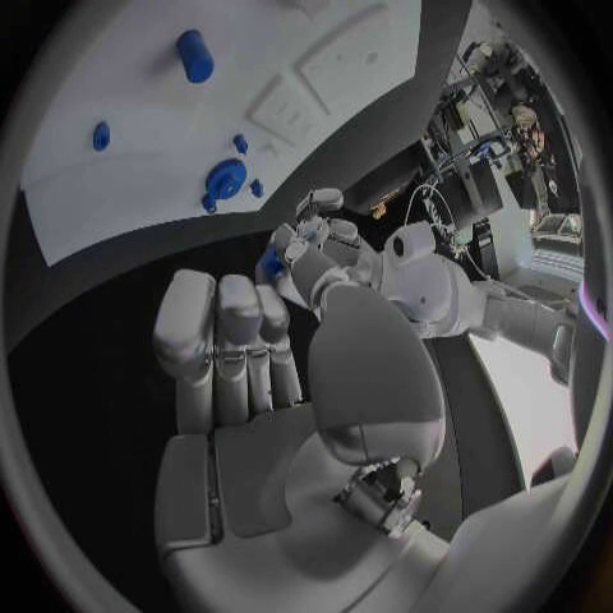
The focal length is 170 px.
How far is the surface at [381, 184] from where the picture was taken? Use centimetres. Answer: 105cm.
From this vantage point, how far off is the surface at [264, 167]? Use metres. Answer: 0.24m.
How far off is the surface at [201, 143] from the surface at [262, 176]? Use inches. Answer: 5in.
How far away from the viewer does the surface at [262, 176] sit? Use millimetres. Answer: 255mm.
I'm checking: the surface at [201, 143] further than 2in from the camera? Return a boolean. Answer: True
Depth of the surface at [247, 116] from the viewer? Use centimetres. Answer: 13cm.
